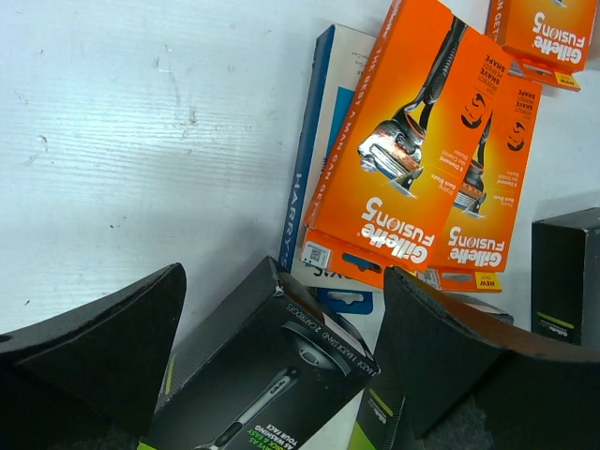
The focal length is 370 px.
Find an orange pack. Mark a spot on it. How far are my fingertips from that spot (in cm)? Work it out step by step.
Where the fingertips would meet: pixel (285, 271), depth ≈ 14.9 cm
Orange pack: pixel (432, 79), depth ≈ 25.4 cm
Ahead = object depth − fingertip depth = 25.4 − 14.9 = 10.5 cm
Right of the fingertips ≈ 9.8 cm
Down from the fingertips ≈ -12.1 cm
Distance = √(ahead² + right² + down²) = √(10.5² + 9.8² + (-12.1)²) = 18.8 cm
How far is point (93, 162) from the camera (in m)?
0.249
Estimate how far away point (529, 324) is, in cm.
40.5
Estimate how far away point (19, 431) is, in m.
0.065
